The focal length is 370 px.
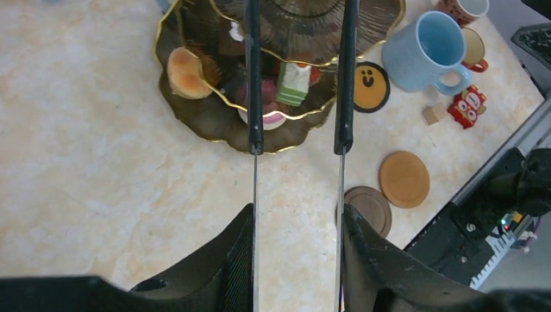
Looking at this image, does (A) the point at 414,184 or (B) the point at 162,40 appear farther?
(A) the point at 414,184

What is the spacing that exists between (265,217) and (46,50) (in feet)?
1.121

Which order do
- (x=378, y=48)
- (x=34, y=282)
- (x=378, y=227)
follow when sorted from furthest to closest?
(x=378, y=48) > (x=378, y=227) > (x=34, y=282)

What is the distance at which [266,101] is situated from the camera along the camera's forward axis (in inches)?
15.57

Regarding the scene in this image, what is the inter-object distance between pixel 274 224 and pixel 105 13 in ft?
1.168

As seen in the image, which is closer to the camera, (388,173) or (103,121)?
(103,121)

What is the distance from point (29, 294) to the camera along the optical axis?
34 mm

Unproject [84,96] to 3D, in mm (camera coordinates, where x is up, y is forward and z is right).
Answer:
(73, 476, -234)

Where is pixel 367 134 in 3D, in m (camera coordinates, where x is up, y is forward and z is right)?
(0.034, 0.572, 0.144)

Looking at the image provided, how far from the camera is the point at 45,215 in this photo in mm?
438

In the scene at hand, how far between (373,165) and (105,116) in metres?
0.377

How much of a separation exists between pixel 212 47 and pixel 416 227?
402 mm

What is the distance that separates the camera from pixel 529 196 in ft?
1.636

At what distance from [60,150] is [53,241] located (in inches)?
4.18

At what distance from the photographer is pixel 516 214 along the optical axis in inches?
24.06

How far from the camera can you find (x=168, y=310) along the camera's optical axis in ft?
0.144

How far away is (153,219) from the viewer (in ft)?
1.531

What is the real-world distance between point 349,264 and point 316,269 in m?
0.411

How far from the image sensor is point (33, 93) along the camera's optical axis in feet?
1.514

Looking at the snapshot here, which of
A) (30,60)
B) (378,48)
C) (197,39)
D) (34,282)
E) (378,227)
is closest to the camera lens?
(34,282)

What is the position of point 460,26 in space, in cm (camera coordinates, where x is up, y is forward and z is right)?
(21.3, 59.5, 30.5)

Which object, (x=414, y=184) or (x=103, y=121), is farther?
(x=414, y=184)

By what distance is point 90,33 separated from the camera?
49.3 centimetres
